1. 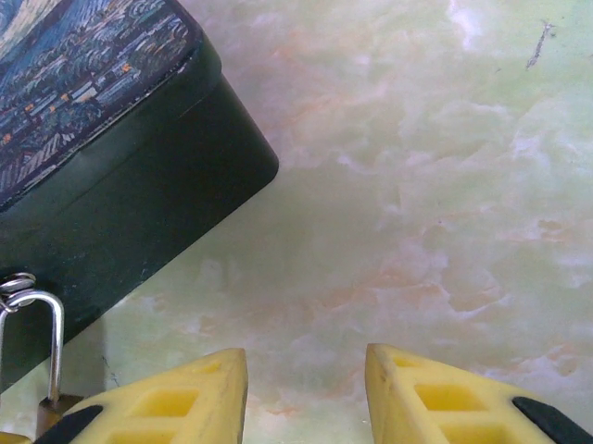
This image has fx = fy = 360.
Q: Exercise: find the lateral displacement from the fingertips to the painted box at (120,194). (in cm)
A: left: 6.9
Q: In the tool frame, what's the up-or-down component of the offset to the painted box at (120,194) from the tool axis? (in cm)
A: up: 2.5
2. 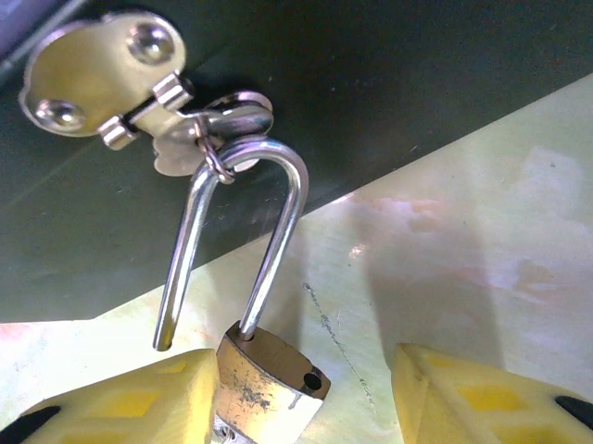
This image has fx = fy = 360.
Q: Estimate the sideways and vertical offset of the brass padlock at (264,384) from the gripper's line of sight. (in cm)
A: left: 1.0, down: 0.2
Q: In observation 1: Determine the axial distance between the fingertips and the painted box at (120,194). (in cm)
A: 5.9
